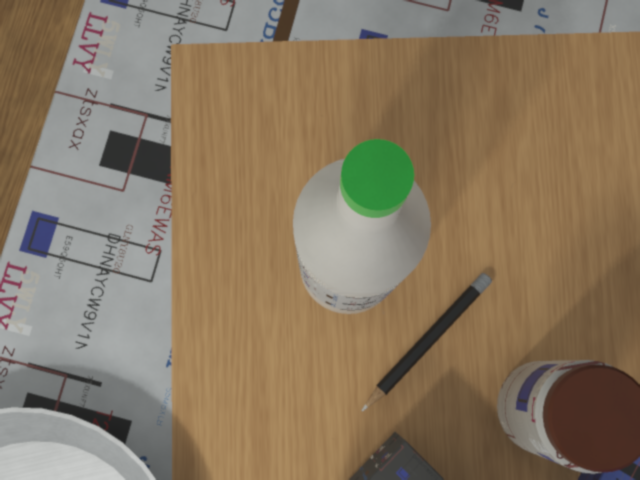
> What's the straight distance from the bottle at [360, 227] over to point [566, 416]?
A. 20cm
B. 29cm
A. 20cm
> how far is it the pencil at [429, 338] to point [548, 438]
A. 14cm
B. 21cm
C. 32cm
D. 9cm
A. 14cm
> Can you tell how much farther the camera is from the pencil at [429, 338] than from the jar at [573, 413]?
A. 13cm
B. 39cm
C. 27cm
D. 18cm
A. 13cm
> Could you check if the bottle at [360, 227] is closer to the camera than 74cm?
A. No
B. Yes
B. Yes
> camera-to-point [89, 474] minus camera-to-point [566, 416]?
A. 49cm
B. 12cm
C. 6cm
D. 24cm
B. 12cm
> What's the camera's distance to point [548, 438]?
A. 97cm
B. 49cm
B. 49cm
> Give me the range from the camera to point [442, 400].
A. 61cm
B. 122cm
A. 61cm
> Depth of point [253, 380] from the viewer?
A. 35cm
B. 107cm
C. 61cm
C. 61cm
